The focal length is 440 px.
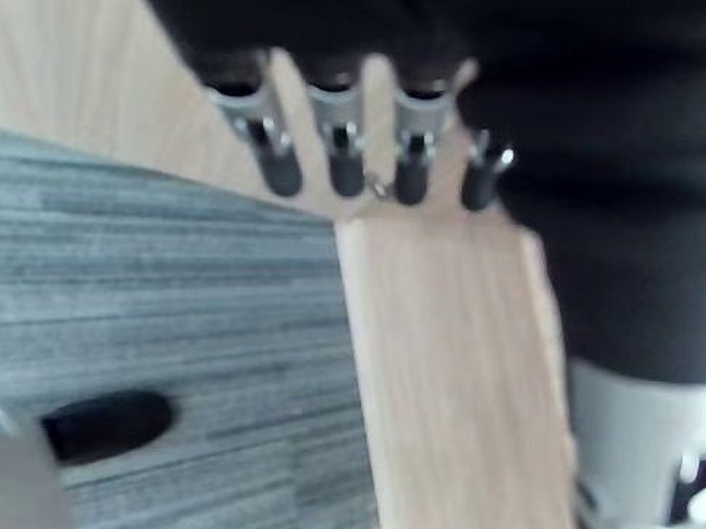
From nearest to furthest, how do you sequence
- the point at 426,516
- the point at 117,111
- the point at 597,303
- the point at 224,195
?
the point at 597,303 → the point at 117,111 → the point at 426,516 → the point at 224,195

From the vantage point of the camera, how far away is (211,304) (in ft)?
1.966

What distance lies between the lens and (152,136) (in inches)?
19.47

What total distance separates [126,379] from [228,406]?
0.118 meters

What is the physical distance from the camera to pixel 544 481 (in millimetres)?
665

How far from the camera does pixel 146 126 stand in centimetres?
47.8

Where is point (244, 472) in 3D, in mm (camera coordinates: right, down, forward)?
(-134, 260, 555)

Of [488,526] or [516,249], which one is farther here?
[516,249]

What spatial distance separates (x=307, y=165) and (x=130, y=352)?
0.300m

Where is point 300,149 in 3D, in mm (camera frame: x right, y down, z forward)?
(-54, -122, 494)

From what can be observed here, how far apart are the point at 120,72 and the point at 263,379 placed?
371 mm

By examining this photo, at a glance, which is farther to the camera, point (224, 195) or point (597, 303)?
point (224, 195)

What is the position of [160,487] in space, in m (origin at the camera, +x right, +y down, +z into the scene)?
(-0.218, 0.253, 0.516)

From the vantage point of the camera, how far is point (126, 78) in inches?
16.28

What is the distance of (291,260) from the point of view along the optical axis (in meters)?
0.665

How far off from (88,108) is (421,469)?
0.560 m

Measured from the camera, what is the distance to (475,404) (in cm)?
65.4

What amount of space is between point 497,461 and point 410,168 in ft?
2.080

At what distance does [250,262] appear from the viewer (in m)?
0.637

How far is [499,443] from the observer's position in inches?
25.66

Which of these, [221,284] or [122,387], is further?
[221,284]

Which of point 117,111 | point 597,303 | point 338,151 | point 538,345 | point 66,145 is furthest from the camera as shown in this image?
point 538,345

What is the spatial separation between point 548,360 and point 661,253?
0.789 metres
